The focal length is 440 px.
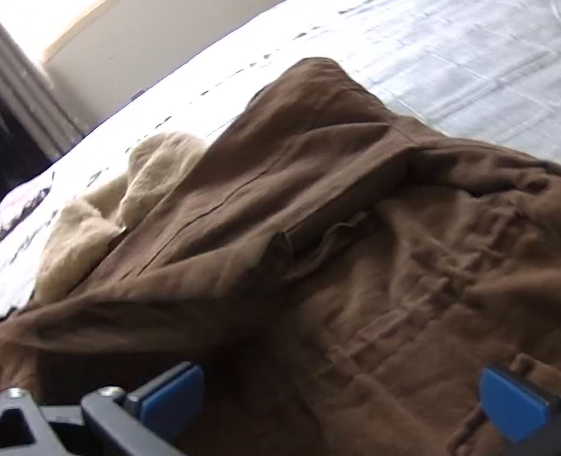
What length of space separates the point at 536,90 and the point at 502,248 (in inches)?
7.36

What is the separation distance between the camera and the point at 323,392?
175 mm

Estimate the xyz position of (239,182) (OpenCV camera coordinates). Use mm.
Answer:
(-34, -37, 352)

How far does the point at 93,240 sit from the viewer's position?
0.404m

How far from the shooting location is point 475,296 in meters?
0.166

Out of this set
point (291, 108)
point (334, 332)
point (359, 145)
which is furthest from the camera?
point (291, 108)

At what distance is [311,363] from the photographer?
0.190 meters

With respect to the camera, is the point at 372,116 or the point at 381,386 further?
the point at 372,116

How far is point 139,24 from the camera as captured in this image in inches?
82.88

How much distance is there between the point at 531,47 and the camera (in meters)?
0.332

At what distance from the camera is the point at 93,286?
37.3cm

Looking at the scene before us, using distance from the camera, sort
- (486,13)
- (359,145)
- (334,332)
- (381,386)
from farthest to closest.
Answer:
(486,13) > (359,145) > (334,332) > (381,386)

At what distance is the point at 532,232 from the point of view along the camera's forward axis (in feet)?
0.543

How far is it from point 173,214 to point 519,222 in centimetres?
28.0

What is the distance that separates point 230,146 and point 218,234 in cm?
11.0

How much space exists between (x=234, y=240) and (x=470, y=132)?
0.183 meters

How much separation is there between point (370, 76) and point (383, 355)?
36.6 cm

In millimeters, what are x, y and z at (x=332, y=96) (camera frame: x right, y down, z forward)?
(39, -104, 335)

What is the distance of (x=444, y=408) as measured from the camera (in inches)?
5.62

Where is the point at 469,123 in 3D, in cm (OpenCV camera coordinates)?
(13.8, -8.0, 29.7)

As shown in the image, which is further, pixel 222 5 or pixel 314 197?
pixel 222 5

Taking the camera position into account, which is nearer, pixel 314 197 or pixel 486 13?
pixel 314 197

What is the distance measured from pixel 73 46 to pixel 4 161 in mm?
706
